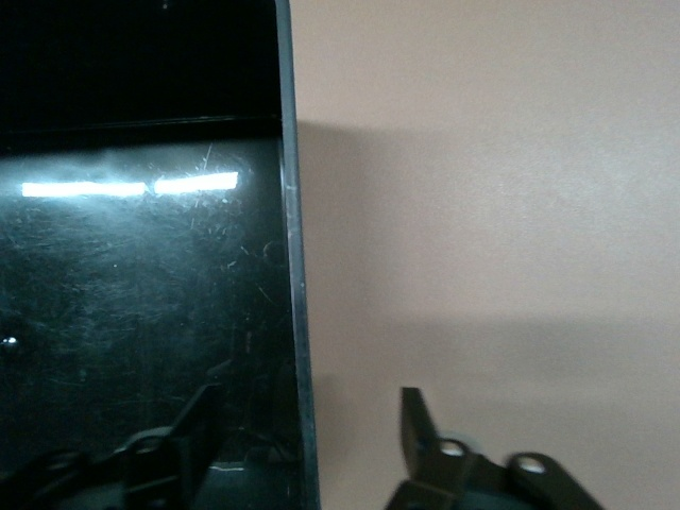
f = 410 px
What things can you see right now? A black tray, a beige surface, gripper fingers
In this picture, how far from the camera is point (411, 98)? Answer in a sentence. Relative to the camera, point (411, 98) sits at a depth of 214 millimeters.
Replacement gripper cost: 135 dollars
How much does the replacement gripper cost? The replacement gripper costs 135 dollars.
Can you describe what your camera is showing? My two dark gripper fingers are at the bottom of the view, with a scratched, shiny black tray on the left reflecting bright lights and a plain beige surface on the right.
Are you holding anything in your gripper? No, my gripper is open and I don't see anything held between its fingers.
